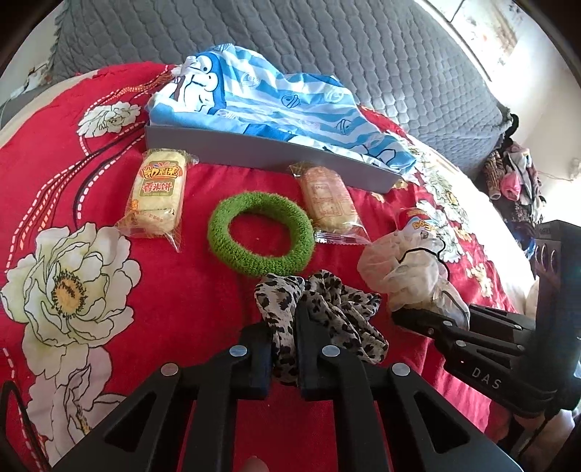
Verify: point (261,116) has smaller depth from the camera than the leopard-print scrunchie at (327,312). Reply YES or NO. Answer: NO.
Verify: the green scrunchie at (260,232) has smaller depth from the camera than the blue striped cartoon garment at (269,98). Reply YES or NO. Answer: YES.
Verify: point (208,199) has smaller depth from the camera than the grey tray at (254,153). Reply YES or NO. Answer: YES.
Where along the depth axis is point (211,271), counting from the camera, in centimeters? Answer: Approximately 14.4 cm.
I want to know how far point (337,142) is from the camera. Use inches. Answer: Approximately 12.4 in.
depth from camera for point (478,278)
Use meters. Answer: Approximately 0.231 m.
